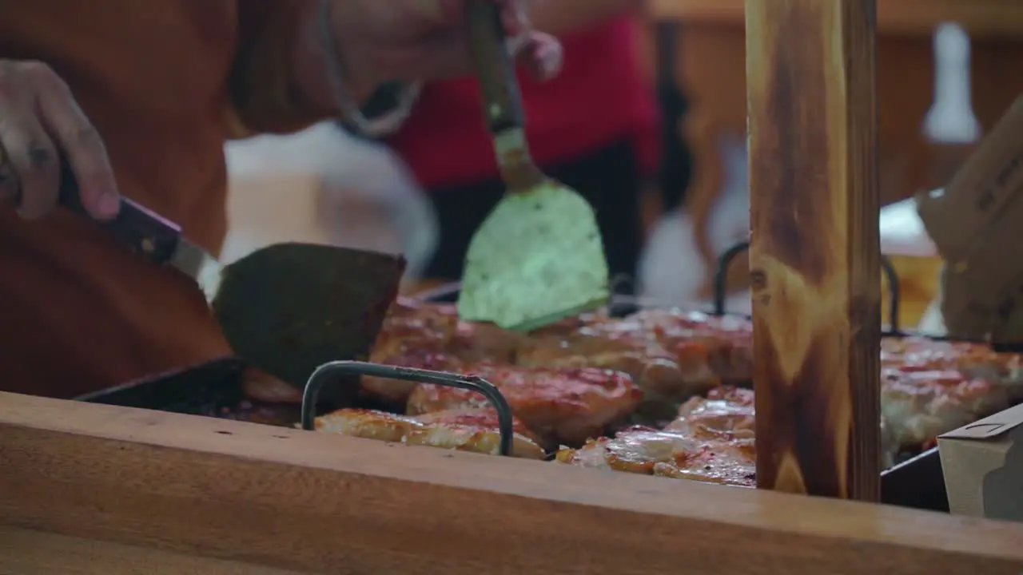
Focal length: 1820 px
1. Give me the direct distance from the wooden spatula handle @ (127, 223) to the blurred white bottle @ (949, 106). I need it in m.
1.90
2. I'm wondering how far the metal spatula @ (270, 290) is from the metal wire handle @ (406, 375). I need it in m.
0.19
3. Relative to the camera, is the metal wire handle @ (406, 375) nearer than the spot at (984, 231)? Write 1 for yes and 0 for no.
1
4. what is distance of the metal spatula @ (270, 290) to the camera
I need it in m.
1.19
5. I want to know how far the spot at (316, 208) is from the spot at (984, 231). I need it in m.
1.09
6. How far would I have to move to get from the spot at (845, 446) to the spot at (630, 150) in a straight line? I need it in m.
1.16
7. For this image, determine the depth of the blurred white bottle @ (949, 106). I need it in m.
2.83
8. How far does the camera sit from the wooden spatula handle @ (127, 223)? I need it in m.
1.19
